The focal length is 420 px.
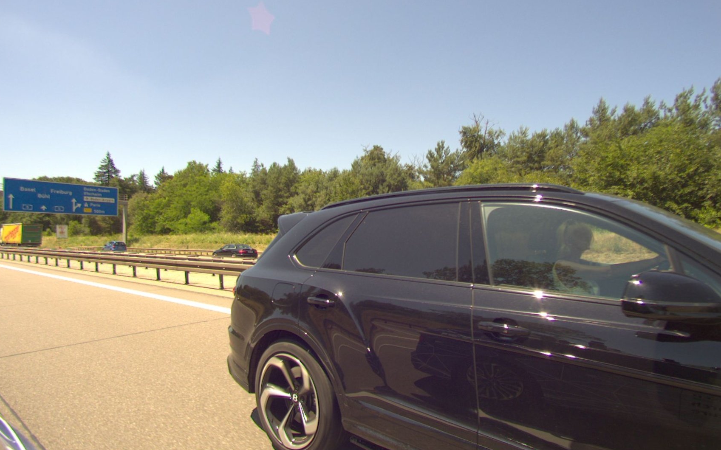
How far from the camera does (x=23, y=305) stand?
29.7 ft

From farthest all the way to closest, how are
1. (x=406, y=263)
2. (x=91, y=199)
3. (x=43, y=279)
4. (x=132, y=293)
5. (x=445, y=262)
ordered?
1. (x=91, y=199)
2. (x=43, y=279)
3. (x=132, y=293)
4. (x=445, y=262)
5. (x=406, y=263)

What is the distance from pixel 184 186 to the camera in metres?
78.3

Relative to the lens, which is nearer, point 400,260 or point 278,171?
point 400,260

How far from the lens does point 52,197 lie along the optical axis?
6112 centimetres

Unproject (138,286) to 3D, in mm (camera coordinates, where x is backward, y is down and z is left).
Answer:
(-12090, 1733, 6382)

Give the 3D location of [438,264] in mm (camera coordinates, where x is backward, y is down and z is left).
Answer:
(-3384, 310, -624)

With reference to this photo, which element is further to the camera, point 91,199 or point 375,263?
point 91,199

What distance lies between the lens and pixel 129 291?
11085 mm

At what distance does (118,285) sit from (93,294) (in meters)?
2.07

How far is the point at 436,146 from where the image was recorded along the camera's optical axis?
5379 centimetres

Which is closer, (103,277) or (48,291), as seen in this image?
(48,291)

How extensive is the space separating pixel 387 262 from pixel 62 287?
12.7 meters

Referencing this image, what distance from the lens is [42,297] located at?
1009 cm

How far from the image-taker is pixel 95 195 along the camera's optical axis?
6536 cm

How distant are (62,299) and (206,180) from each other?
2728 inches

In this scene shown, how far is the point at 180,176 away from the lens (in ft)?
255

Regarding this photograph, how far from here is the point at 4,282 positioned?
45.0 ft

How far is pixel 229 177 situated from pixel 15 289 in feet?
220

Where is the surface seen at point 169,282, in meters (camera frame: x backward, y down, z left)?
(-13.46, 1.78, 6.09)

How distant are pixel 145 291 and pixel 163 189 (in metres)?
74.5

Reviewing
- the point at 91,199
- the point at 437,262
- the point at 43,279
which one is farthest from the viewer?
the point at 91,199

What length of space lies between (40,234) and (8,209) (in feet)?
19.5
